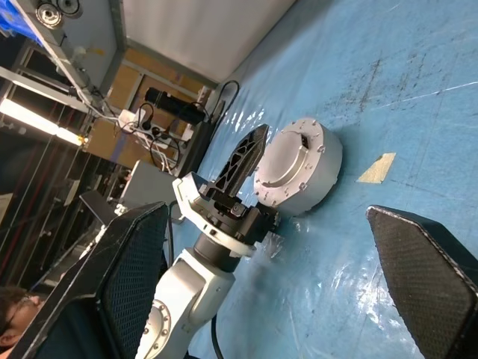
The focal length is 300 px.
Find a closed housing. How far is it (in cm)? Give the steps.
Location: (298, 168)
Endpoints: (271, 207), (327, 127)
Apparent size = √((327 - 271)² + (207 - 127)²) = 98 px
Physical size ≈ 8.5 cm
Distance = focal length × physical size / apparent size = 300 × 8.5 / 98 = 26.0 cm
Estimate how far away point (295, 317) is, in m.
0.236
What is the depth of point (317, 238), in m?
0.249
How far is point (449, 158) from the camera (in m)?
0.170
